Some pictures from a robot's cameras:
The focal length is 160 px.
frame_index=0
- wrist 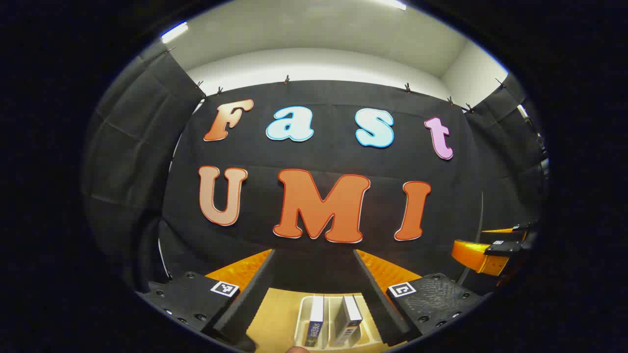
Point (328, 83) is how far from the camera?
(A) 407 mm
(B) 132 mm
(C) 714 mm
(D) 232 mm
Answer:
C
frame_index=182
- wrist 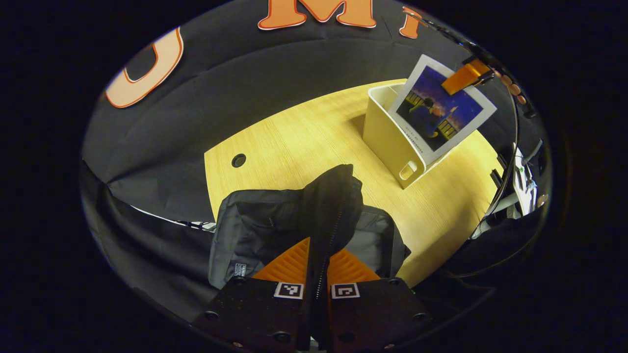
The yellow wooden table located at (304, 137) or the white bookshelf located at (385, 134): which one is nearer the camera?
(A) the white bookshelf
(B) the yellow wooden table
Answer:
A
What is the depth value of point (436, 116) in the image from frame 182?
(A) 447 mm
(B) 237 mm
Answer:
B
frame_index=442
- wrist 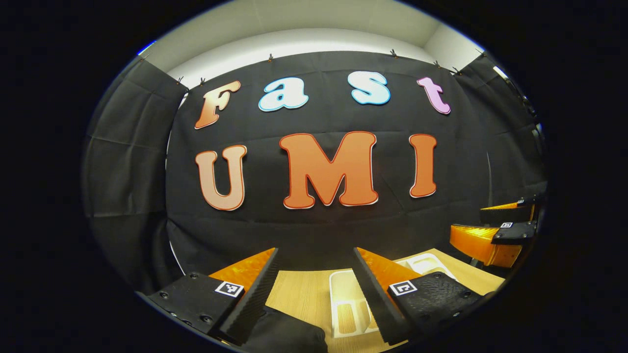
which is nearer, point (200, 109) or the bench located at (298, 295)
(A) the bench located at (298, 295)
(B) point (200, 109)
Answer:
A
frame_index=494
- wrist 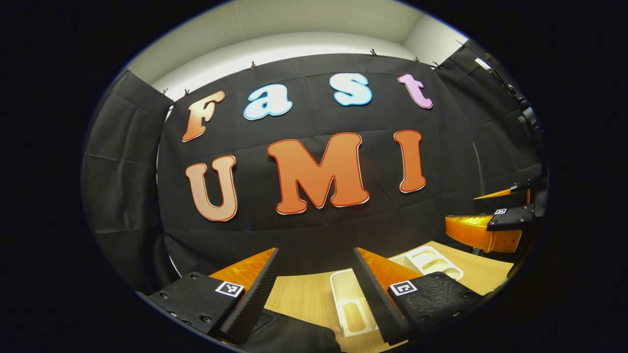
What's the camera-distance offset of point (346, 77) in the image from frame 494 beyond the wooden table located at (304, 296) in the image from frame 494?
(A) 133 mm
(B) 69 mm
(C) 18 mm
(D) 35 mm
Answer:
A
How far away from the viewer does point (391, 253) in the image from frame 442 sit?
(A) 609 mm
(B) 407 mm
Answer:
A
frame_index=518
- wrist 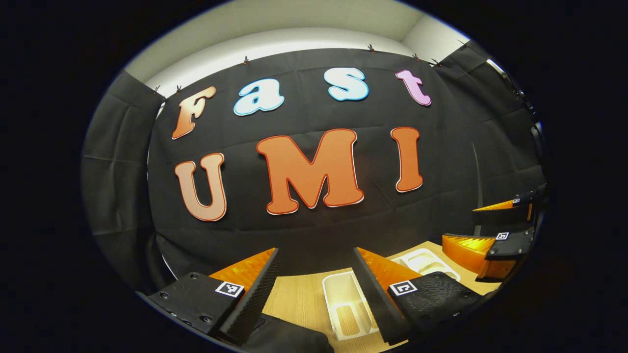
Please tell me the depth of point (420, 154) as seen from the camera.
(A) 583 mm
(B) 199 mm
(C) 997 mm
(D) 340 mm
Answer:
A
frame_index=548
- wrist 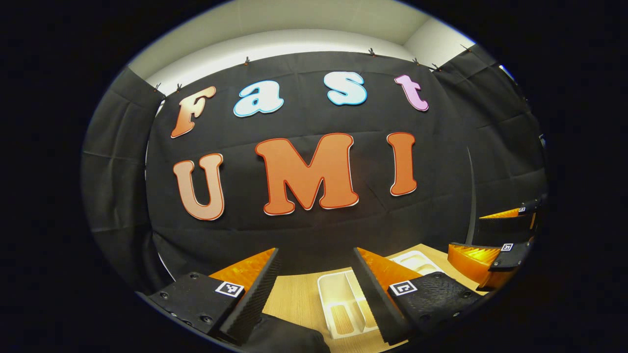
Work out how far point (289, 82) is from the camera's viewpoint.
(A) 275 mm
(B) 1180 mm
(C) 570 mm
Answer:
C
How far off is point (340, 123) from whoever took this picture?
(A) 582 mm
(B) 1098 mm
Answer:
A
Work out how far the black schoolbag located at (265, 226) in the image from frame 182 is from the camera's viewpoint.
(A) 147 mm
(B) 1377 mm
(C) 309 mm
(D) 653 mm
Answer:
C
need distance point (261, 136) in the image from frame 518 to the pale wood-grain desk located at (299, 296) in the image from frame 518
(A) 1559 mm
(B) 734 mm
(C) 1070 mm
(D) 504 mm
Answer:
B
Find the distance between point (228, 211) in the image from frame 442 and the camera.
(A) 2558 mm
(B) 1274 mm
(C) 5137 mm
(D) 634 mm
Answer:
D
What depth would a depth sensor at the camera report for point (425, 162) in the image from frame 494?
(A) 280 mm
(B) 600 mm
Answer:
B
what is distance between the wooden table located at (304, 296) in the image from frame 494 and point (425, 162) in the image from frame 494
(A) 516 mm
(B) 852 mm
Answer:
B
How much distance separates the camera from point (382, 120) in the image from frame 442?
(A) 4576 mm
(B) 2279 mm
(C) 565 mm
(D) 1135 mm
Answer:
C
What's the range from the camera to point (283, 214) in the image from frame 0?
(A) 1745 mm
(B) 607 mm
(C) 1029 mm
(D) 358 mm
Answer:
B
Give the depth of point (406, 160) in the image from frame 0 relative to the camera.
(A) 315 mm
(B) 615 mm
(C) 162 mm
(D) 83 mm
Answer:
B
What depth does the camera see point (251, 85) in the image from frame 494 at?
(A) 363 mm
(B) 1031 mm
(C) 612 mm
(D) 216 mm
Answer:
C
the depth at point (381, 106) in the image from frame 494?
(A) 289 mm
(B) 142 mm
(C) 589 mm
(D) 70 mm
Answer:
C
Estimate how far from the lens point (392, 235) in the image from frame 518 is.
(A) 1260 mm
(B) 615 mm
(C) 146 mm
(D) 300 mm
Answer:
B
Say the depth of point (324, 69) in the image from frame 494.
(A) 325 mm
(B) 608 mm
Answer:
B
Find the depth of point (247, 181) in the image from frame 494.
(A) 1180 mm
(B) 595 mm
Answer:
B
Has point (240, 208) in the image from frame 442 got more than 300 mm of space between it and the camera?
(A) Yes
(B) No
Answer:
A
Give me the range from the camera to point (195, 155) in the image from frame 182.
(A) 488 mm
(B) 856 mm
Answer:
A
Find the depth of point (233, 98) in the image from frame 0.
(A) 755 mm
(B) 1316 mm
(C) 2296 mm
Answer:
A
